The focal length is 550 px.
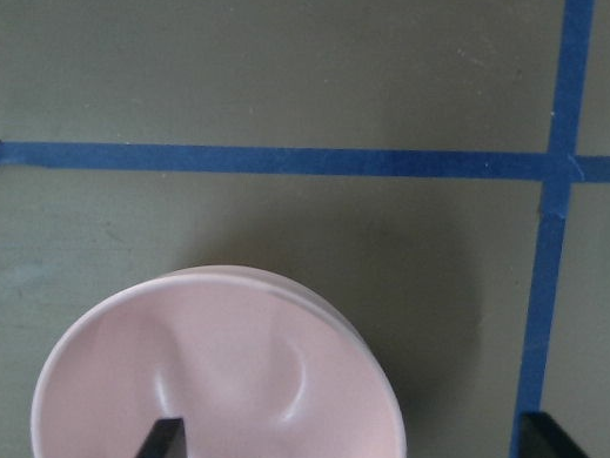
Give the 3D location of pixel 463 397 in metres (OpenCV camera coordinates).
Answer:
(0.065, 0.069, 0.223)

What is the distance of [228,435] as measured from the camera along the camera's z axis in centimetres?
22.8

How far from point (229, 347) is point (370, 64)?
12.1 cm

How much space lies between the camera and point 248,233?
0.695ft

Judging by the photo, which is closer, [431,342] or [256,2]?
[256,2]

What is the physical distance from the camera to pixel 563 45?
18.8 cm

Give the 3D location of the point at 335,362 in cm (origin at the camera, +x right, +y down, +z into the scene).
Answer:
(1.1, 5.0, 20.3)

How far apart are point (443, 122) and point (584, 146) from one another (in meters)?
0.051

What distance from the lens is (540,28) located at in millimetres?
188

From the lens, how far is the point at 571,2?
0.185 meters

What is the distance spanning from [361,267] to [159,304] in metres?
0.079

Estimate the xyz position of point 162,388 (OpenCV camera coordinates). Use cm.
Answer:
(-5.8, 6.5, 22.3)

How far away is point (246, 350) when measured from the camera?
0.219 m

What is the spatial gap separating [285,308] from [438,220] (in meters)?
0.067

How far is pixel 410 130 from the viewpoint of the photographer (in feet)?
0.652

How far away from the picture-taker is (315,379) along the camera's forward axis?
215 mm

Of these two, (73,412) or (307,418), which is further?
(307,418)

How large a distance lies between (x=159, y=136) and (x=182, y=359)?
90 millimetres

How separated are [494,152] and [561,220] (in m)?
0.037

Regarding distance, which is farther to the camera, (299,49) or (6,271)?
(6,271)

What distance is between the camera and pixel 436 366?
0.723ft
